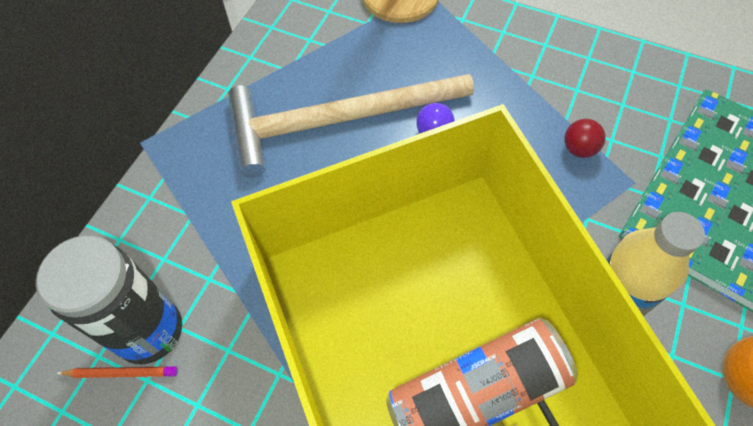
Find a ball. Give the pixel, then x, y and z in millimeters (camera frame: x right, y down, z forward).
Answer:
(433, 117), at (62, -103, 634)

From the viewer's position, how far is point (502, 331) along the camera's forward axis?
22.10 inches

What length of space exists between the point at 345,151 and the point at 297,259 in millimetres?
142

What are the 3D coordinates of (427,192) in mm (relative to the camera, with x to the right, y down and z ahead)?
(54, -22, 620)

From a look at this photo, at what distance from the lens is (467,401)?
41.1cm

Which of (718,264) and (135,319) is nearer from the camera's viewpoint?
(135,319)

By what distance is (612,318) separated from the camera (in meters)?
0.48

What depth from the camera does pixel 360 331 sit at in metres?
0.56

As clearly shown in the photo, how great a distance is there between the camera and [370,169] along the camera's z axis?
1.759 ft

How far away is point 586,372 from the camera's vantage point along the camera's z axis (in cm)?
54.2

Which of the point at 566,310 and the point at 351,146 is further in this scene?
the point at 351,146

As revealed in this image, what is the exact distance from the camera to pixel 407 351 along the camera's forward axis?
554 mm

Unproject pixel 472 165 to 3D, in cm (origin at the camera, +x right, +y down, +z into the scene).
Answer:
(10.0, -4.9, 61.1)

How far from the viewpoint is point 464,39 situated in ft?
2.43

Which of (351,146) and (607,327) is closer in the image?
(607,327)

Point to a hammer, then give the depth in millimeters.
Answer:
(327, 114), 661 millimeters

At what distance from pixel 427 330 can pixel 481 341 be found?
0.05 m

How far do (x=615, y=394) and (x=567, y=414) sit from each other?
0.05 meters

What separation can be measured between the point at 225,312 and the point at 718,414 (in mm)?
464
